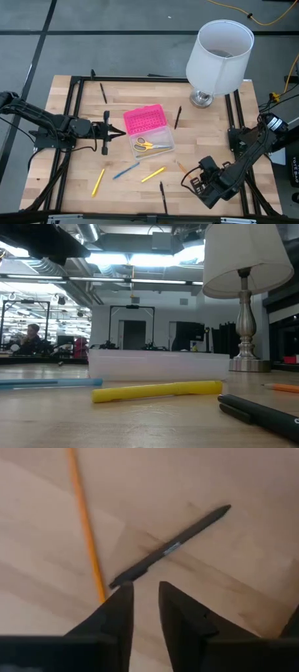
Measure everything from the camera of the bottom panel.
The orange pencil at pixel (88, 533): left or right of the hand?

Left

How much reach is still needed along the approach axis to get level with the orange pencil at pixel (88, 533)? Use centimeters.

~10.7 centimeters

